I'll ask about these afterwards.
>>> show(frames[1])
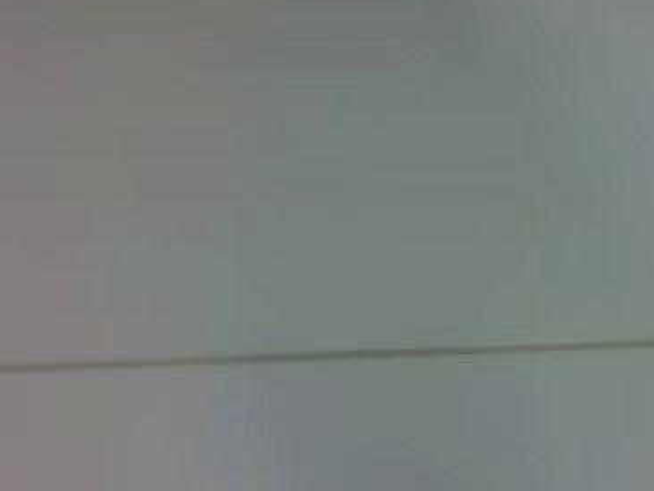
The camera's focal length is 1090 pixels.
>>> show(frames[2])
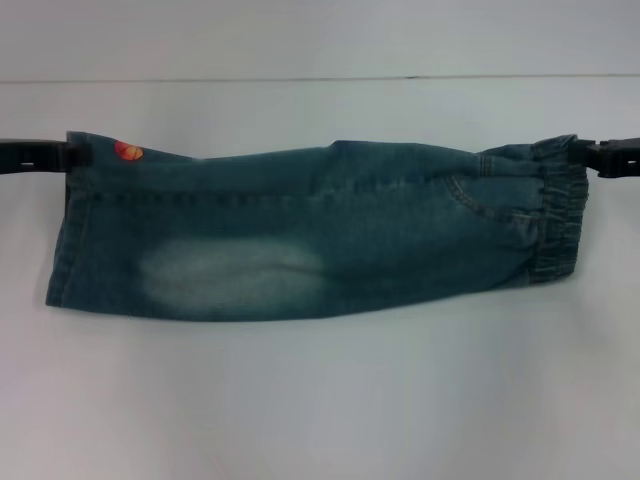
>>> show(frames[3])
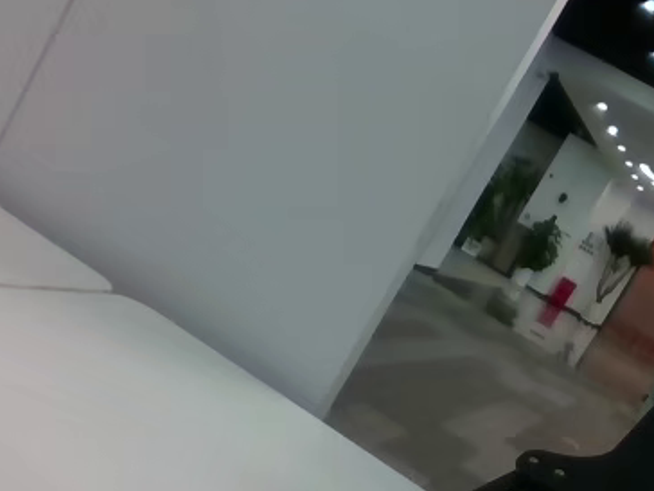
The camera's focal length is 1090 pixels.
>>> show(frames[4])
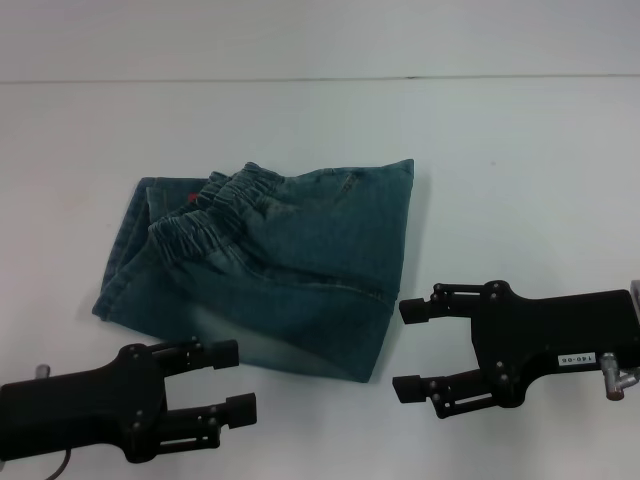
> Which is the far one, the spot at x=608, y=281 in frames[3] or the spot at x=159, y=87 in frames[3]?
Probably the spot at x=608, y=281 in frames[3].
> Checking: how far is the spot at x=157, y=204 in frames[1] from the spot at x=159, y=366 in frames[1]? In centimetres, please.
Looks like 8.8 cm.
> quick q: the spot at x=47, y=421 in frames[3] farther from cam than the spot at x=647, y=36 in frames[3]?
no
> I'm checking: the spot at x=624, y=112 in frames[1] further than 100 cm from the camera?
no
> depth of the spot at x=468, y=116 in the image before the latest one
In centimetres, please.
Close to 87.3 cm.
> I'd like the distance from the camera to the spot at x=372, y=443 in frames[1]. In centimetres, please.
The camera is 35.4 cm from the spot at x=372, y=443 in frames[1].
